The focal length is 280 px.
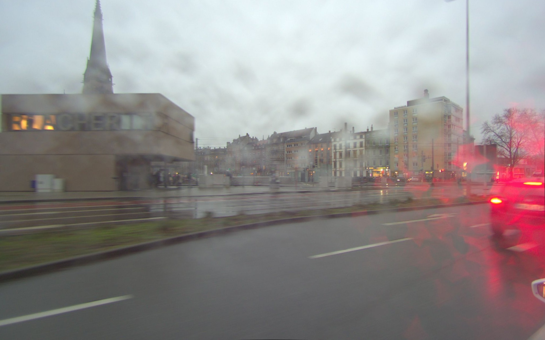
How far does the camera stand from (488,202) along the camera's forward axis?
7.04 meters

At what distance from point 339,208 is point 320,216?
7.23ft

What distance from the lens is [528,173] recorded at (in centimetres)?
641

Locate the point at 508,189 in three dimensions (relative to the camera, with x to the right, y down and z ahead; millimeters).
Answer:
(5498, 396, 6558)

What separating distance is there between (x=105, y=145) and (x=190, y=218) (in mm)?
18046

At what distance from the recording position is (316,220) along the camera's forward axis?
865cm

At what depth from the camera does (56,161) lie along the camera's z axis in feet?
72.9

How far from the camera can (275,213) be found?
963 centimetres

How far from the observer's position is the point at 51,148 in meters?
22.2

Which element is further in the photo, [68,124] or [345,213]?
[68,124]

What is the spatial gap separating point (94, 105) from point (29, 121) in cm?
551

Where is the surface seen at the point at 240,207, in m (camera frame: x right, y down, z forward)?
(-1.17, 1.16, 9.56)

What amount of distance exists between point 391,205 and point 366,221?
14.7ft

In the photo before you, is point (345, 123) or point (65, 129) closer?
point (65, 129)

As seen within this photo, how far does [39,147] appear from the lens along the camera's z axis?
22250 millimetres

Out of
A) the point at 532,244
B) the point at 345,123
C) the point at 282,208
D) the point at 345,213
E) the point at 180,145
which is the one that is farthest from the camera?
the point at 345,123

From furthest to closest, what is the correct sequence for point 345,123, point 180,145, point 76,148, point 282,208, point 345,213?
point 345,123, point 180,145, point 76,148, point 282,208, point 345,213

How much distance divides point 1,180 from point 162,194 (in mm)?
14431

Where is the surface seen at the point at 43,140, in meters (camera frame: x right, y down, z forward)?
(-18.42, -2.42, 22.24)

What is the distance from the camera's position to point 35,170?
73.0 feet

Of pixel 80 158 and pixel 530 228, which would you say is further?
pixel 80 158

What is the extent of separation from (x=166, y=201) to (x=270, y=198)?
1609cm

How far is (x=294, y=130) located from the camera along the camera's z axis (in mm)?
41202
